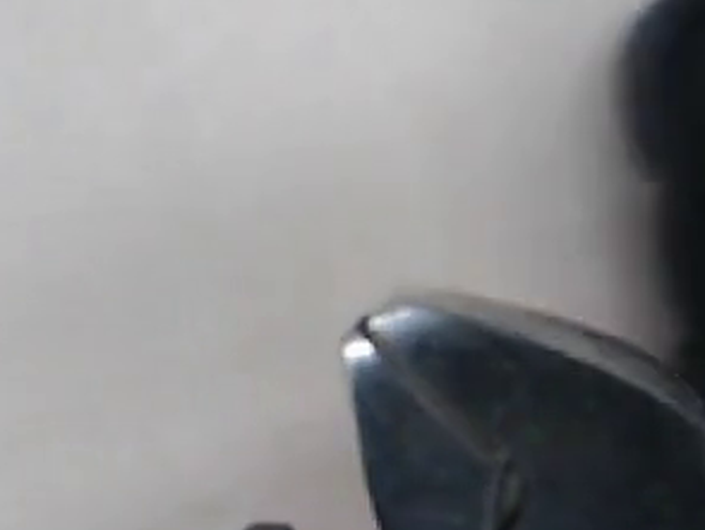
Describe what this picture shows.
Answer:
A close-up of a dark metal tool with a pointed tip, resembling the jaws of cutting pliers, against a plain pale grey surface, with a blurry black shape along the right edge.
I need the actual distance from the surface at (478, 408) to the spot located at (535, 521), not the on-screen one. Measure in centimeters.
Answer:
approx. 1.3 cm
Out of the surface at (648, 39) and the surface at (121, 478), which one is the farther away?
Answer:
the surface at (121, 478)
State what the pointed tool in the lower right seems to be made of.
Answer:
It seems to be made of dark, shiny metal.
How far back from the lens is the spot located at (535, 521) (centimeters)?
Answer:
approx. 11.3 cm
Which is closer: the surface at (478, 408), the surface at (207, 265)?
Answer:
the surface at (478, 408)
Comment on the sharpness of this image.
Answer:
The image is rather soft and blurry, with little fine detail.
